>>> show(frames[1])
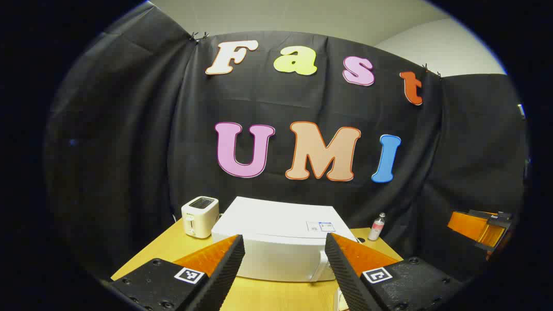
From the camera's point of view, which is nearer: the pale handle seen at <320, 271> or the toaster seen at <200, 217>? The pale handle
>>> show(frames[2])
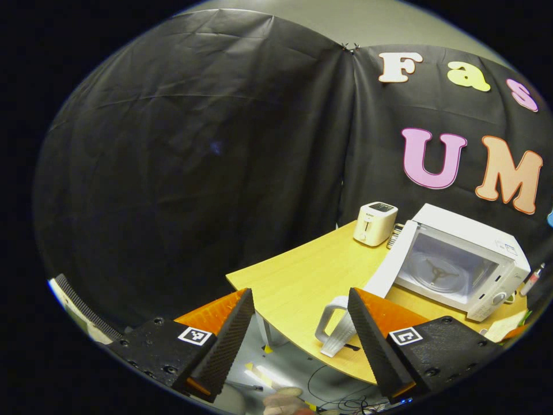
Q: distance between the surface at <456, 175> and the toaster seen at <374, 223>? 472 mm
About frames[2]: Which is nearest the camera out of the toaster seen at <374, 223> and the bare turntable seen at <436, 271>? The bare turntable
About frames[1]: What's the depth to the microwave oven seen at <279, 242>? 350 mm
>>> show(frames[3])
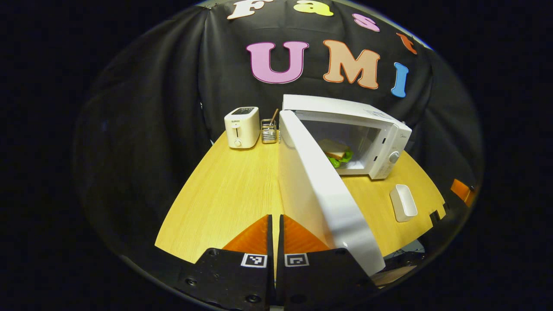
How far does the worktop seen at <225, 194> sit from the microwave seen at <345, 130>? 536 mm
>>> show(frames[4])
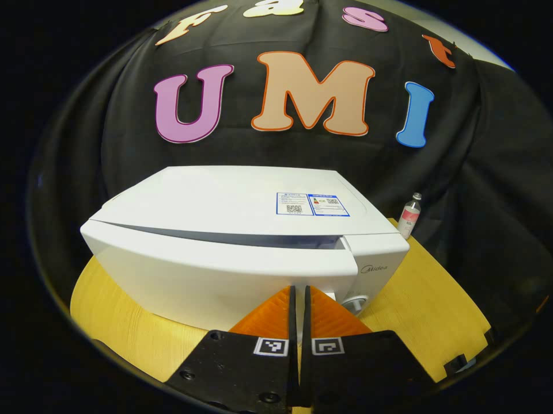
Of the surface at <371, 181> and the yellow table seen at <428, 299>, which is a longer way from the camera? The surface at <371, 181>
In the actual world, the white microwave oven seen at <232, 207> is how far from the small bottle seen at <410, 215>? 510 mm
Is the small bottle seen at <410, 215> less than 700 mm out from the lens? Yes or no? Yes
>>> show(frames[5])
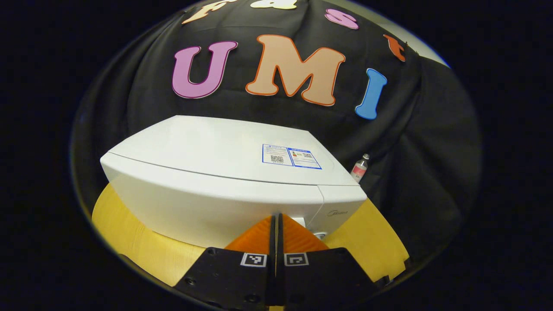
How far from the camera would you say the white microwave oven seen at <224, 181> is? 123 mm
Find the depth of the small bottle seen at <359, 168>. 478 mm
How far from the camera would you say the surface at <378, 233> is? 305 mm
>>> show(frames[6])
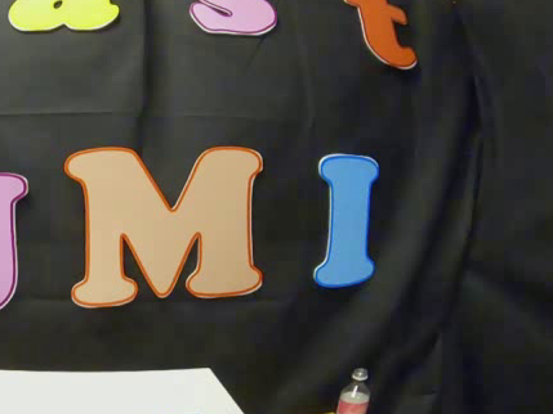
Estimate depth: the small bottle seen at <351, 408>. 655 mm
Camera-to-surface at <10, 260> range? 600 mm
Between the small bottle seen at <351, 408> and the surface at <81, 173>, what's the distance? 679 mm
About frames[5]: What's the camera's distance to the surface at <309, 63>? 397 mm
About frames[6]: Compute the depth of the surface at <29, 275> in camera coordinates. 601 mm
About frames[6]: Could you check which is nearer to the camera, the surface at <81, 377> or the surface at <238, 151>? The surface at <81, 377>
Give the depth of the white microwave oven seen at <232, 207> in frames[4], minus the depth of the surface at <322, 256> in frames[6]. -627 mm
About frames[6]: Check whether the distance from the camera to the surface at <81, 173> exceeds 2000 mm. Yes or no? No
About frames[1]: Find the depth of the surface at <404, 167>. 732 mm
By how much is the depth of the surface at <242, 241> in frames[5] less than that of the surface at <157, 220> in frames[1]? 653 mm
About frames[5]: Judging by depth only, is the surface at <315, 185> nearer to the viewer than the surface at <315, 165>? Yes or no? Yes
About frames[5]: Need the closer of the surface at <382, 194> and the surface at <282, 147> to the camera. The surface at <282, 147>
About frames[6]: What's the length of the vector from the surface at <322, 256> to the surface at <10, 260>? 599 mm
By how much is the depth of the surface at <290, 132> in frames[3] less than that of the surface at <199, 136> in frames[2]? 328 mm
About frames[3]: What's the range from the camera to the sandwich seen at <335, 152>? 461 mm
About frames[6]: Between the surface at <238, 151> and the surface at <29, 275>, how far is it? 468 mm
